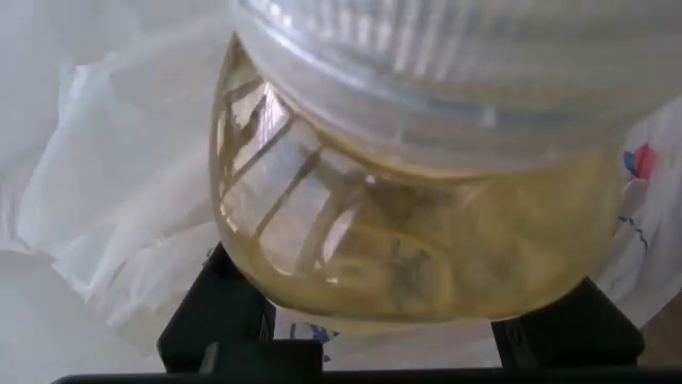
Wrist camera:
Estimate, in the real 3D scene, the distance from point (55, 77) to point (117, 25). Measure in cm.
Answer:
3.5cm
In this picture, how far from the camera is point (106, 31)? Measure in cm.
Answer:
14.3cm
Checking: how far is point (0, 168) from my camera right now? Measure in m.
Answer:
0.147m
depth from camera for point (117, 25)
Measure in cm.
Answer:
14.4cm
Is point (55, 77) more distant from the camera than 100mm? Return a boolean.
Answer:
true
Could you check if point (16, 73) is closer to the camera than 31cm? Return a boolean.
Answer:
true
